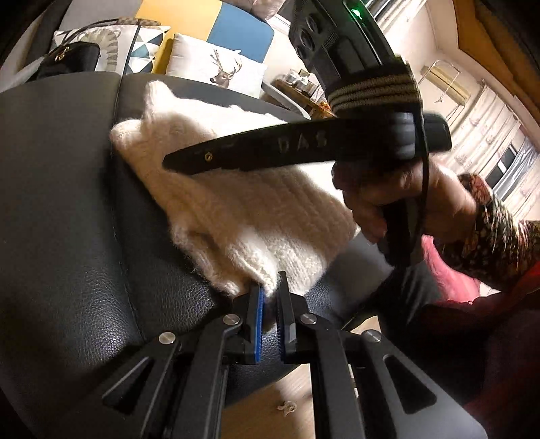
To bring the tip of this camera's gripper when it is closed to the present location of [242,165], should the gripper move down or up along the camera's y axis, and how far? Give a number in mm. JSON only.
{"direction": "up", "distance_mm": 68}

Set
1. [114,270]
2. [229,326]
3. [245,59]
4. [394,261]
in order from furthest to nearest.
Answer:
[245,59], [394,261], [114,270], [229,326]

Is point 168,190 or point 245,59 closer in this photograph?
point 168,190

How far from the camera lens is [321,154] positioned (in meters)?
0.10

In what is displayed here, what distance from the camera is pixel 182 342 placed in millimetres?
70

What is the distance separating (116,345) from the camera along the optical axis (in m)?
0.08

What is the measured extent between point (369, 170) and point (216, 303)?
0.12m

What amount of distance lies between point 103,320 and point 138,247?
0.179 ft

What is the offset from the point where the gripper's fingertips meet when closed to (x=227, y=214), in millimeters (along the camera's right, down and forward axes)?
(-25, -42, 0)

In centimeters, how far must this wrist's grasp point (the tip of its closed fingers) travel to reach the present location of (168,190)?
9.1

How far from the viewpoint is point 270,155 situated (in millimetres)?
106

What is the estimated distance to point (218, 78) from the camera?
728 mm

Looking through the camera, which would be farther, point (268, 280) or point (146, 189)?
point (146, 189)

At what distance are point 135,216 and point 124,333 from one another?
82mm

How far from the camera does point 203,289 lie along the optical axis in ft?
0.40

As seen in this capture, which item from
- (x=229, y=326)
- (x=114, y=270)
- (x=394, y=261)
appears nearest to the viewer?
(x=229, y=326)

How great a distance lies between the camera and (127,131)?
0.14 metres

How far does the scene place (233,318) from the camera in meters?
0.08

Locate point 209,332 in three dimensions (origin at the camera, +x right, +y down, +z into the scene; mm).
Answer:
(-23, 43, 73)

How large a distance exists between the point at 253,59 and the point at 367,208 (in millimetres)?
1168

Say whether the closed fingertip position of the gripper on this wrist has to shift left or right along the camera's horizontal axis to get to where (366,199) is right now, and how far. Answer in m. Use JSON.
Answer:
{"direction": "right", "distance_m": 0.060}

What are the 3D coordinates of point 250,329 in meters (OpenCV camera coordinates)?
(-0.007, 0.043, 0.079)

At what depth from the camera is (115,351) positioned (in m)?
0.07

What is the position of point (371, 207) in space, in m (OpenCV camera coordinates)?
(0.067, -0.011, 0.121)

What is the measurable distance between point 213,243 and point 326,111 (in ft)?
4.71

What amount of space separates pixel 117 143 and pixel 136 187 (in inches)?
1.78
